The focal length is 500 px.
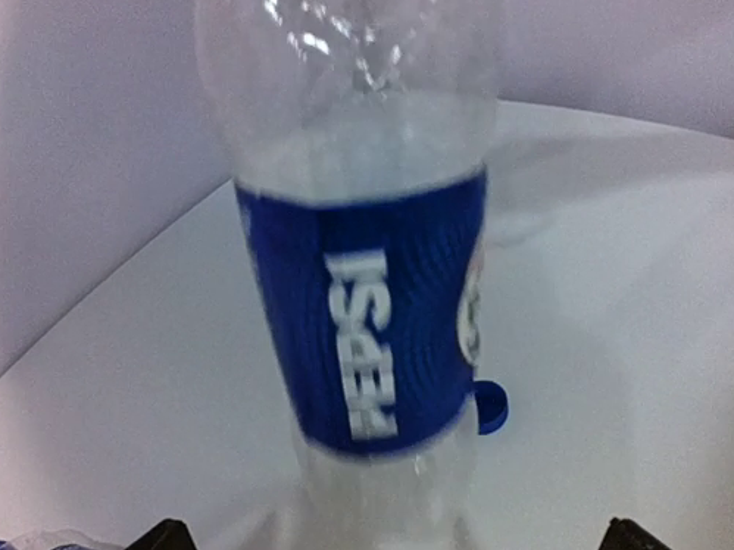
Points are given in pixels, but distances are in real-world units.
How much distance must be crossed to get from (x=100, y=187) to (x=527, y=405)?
50.6cm

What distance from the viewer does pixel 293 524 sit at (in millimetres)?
255

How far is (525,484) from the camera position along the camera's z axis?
0.234 meters

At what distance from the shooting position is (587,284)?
322 mm

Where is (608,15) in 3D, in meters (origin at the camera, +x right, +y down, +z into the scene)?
(0.258, -0.288, 0.453)

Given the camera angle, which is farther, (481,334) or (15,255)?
(15,255)

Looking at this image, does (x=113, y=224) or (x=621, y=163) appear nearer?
(x=621, y=163)

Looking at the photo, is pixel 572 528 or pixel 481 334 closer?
pixel 572 528

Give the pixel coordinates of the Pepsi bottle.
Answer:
[371, 308]

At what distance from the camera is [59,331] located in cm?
49.4

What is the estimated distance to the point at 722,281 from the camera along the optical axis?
0.284 meters

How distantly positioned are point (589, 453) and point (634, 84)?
44.1 cm

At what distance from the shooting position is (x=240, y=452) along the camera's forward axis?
0.997 ft

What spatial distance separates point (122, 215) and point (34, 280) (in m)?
0.131

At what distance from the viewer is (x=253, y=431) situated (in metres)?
0.314

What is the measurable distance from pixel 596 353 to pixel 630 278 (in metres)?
0.071

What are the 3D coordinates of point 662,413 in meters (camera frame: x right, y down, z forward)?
(0.162, 0.075, 0.234)

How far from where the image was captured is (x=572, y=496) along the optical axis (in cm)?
21.9
